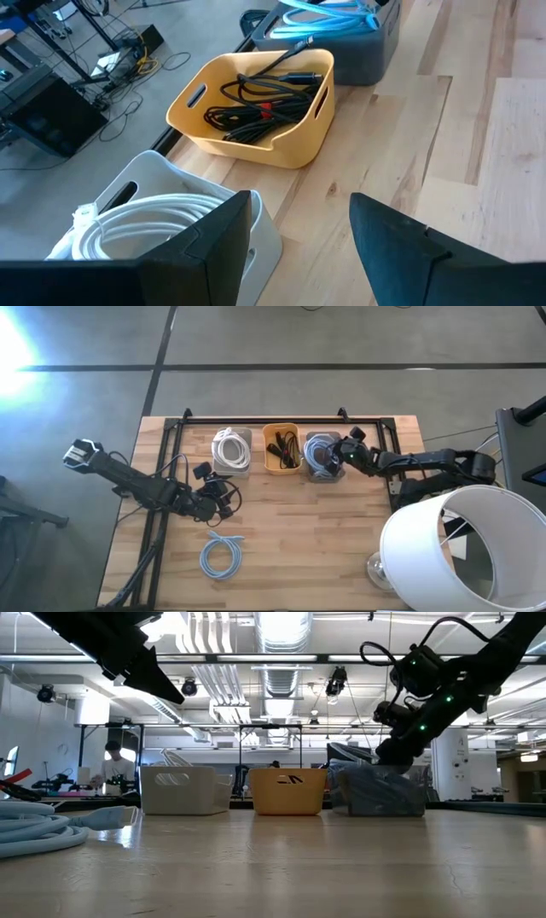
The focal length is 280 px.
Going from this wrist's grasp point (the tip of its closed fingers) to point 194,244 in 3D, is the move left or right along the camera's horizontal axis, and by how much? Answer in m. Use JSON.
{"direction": "left", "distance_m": 0.029}

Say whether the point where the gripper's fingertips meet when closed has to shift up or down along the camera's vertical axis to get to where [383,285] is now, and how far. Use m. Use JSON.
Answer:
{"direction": "down", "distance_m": 0.019}

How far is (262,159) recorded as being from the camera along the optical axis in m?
0.34

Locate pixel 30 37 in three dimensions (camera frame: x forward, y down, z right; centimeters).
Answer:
(306.2, -134.1, -272.9)

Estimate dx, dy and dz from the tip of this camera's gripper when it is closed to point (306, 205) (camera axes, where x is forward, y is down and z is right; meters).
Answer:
(0.196, 0.035, 0.023)

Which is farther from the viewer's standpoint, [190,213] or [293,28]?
[293,28]

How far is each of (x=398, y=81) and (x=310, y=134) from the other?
0.17 m

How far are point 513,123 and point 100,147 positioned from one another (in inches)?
111.91

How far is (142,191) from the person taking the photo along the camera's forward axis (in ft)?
1.12

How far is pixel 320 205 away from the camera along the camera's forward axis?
0.30m

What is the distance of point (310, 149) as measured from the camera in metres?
0.32

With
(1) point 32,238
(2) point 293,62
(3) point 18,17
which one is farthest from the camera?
(3) point 18,17

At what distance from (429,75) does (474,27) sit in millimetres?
124

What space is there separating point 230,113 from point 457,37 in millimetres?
352

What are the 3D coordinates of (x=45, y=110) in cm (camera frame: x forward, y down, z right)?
(237.3, -40.5, -199.4)

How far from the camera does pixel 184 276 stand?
0.05m

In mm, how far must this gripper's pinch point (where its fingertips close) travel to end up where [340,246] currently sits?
178

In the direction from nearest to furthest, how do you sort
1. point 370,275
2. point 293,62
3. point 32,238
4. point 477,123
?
point 370,275 < point 477,123 < point 293,62 < point 32,238

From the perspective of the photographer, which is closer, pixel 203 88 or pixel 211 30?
pixel 203 88

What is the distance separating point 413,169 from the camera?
0.954 feet

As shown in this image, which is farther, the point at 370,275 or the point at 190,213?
the point at 190,213

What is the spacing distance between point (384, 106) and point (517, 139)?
0.458ft

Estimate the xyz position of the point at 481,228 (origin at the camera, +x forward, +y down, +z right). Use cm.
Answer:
(23.5, 6.2, 17.7)

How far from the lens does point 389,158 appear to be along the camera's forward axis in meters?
0.31

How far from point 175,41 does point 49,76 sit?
1.46 m

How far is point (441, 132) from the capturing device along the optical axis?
308 mm

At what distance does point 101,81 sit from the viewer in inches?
125.82
